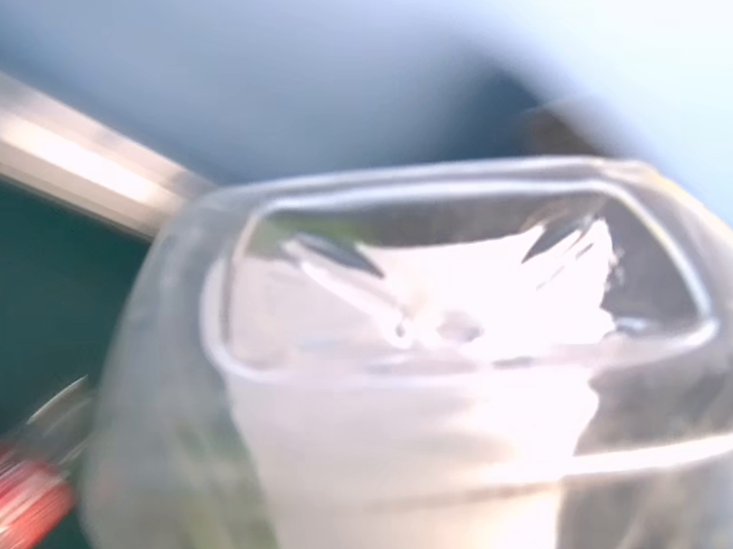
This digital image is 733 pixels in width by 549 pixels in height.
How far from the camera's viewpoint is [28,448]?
1.340 feet

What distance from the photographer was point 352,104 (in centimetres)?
45.1

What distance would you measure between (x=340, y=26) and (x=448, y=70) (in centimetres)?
7.8

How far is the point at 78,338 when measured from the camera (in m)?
0.493

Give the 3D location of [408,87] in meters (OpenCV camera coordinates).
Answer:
(0.032, -0.123, 0.429)

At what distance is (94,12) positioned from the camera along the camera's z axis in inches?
15.47

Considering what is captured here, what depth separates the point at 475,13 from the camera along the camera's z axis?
0.363 m

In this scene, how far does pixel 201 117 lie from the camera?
47.8 centimetres

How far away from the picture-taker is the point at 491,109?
0.437 metres

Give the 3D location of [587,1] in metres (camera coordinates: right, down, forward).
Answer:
(0.133, -0.152, 0.347)

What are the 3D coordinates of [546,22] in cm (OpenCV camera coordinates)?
(11.2, -14.5, 36.2)

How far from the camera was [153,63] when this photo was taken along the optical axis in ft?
1.416

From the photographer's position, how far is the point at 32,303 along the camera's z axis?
481 mm

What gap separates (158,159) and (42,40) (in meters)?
0.124
